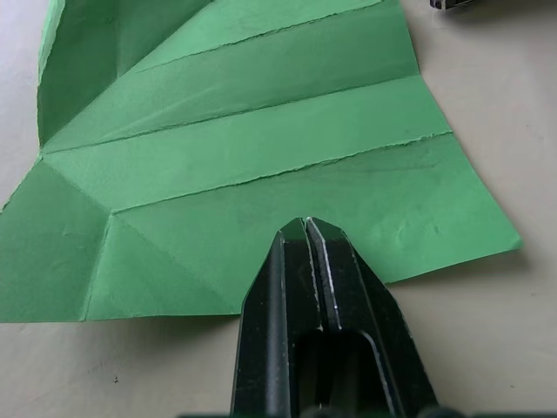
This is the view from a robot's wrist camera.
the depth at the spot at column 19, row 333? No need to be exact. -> approximately 0.10 meters
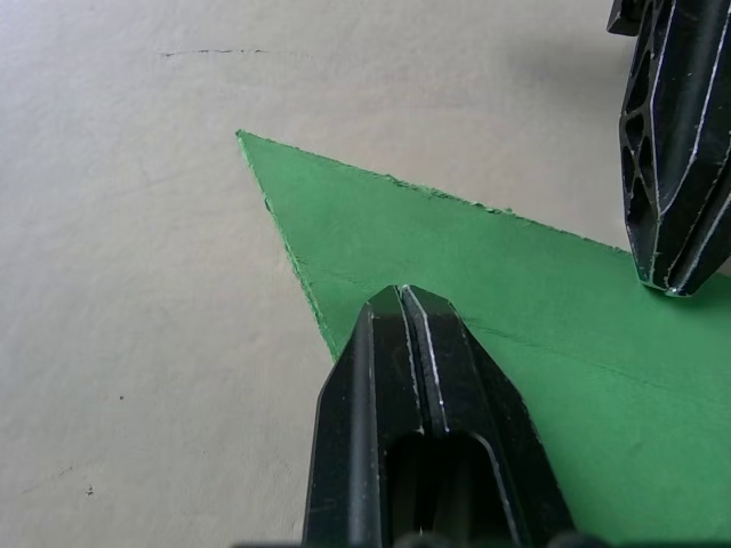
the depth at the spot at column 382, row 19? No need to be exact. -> approximately 0.15 meters
